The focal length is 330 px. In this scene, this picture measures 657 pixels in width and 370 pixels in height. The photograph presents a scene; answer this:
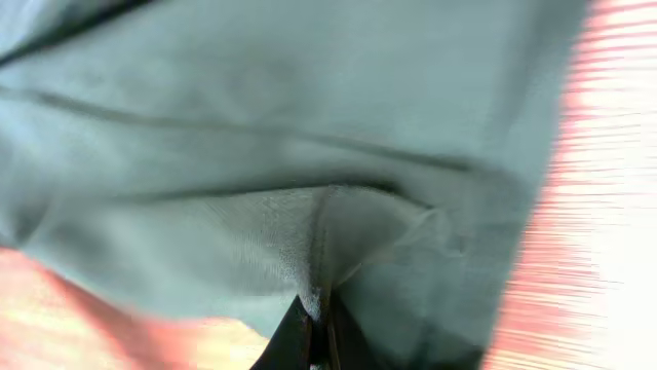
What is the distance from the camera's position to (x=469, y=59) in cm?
11.4

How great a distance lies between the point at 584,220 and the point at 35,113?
0.30 meters

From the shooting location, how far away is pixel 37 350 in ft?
1.21

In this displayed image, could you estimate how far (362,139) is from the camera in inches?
5.42

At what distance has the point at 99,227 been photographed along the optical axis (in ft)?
0.74

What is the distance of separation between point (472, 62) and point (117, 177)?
0.20 m

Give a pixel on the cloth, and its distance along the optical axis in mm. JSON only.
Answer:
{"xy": [257, 122], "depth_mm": 154}

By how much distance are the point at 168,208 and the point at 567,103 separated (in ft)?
0.64

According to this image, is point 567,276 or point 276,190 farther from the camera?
point 276,190

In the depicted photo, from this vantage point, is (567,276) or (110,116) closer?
(567,276)

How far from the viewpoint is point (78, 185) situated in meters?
0.22

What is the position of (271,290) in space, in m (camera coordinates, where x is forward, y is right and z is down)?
(0.179, -0.029, 0.057)

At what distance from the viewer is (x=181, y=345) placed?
0.25m

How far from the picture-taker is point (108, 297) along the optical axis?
0.25 metres

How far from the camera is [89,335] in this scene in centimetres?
30.4

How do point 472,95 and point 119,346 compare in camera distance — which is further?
point 119,346

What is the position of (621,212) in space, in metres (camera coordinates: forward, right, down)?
(0.113, 0.101, 0.010)

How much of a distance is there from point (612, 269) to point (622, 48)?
7.6cm
